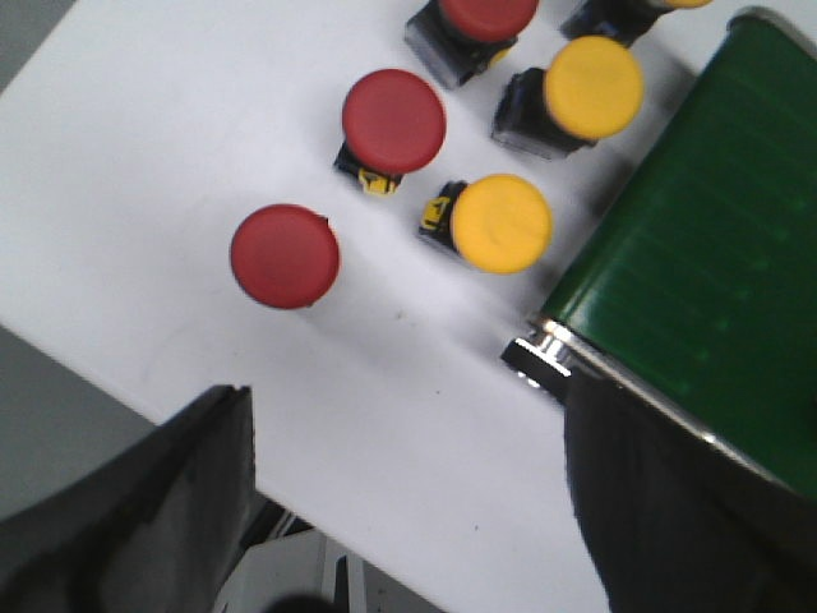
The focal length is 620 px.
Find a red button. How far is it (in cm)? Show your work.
Position in the image: (285, 254)
Edge pixels: (231, 256), (338, 256)
Apparent size = 338 - 231 = 107 px
Physical size: about 3.7 cm
Distance = focal length * physical size / apparent size = 620 * 3.7 / 107 = 21.4 cm
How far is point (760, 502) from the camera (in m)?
0.075
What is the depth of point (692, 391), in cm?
25.3
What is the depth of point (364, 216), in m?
0.300
